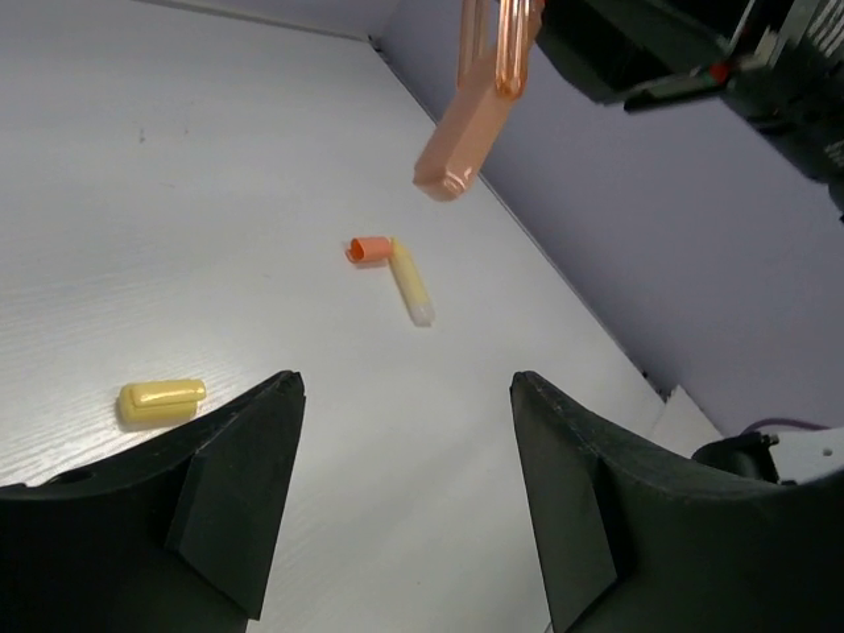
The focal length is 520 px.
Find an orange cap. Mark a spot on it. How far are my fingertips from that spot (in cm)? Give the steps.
Where the fingertips would meet: at (405, 380), depth ≈ 14.9 cm
Orange cap: at (367, 249), depth ≈ 48.3 cm
Ahead = object depth - fingertip depth = 48.3 - 14.9 = 33.4 cm
Right of the fingertips ≈ -4.9 cm
Down from the fingertips ≈ -8.5 cm
Distance = √(ahead² + right² + down²) = √(33.4² + (-4.9)² + (-8.5)²) = 34.8 cm
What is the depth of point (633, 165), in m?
0.689
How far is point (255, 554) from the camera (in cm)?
11.0
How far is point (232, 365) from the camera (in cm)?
35.4
